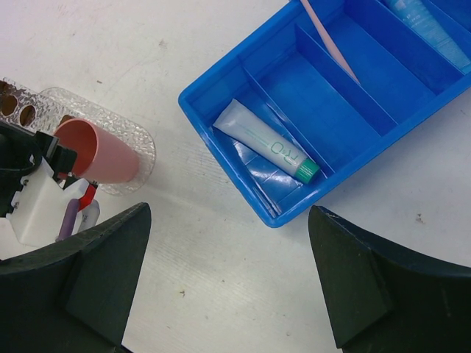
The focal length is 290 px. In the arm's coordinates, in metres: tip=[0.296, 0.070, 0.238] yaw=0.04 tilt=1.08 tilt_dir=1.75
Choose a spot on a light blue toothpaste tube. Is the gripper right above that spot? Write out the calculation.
Light blue toothpaste tube: at (236, 121)
Where the gripper would land: (269, 222)
Gap right in the image ≈ -0.050 m
Gap up in the image ≈ 0.138 m
Image right, in the arm's axes = (cos(yaw), sin(yaw)) = (cos(0.04), sin(0.04)) = (0.999, 0.040)
Image up, in the arm's axes = (-sin(yaw), cos(yaw)) = (-0.040, 0.999)
Move = gap right × image right + gap up × image up = -0.050 × (0.999, 0.040) + 0.138 × (-0.040, 0.999) = (-0.055, 0.136) m
New position = tip + move = (0.296, 0.070) + (-0.055, 0.136) = (0.241, 0.206) m
Length of the move = √((-0.055)² + 0.136²) = 0.147 m
Lined up (within 0.02 m)? 0.147 ≥ 0.02, so no
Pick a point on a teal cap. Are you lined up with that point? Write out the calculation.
Teal cap: at (307, 168)
Where the gripper would land: (269, 222)
Gap right in the image ≈ 0.042 m
Gap up in the image ≈ 0.064 m
Image right, in the arm's axes = (cos(yaw), sin(yaw)) = (cos(0.04), sin(0.04)) = (0.999, 0.040)
Image up, in the arm's axes = (-sin(yaw), cos(yaw)) = (-0.040, 0.999)
Move = gap right × image right + gap up × image up = 0.042 × (0.999, 0.040) + 0.064 × (-0.040, 0.999) = (0.039, 0.066) m
New position = tip + move = (0.296, 0.070) + (0.039, 0.066) = (0.335, 0.136) m
Length of the move = √(0.039² + 0.066²) = 0.077 m
Lined up (within 0.02 m)? 0.077 ≥ 0.02, so no
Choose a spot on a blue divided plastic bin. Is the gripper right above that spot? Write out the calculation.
Blue divided plastic bin: at (280, 73)
Where the gripper would land: (269, 222)
Gap right in the image ≈ 0.011 m
Gap up in the image ≈ 0.210 m
Image right, in the arm's axes = (cos(yaw), sin(yaw)) = (cos(0.04), sin(0.04)) = (0.999, 0.040)
Image up, in the arm's axes = (-sin(yaw), cos(yaw)) = (-0.040, 0.999)
Move = gap right × image right + gap up × image up = 0.011 × (0.999, 0.040) + 0.210 × (-0.040, 0.999) = (0.003, 0.210) m
New position = tip + move = (0.296, 0.070) + (0.003, 0.210) = (0.299, 0.280) m
Length of the move = √(0.003² + 0.210²) = 0.210 m
Lined up (within 0.02 m)? 0.210 ≥ 0.02, so no
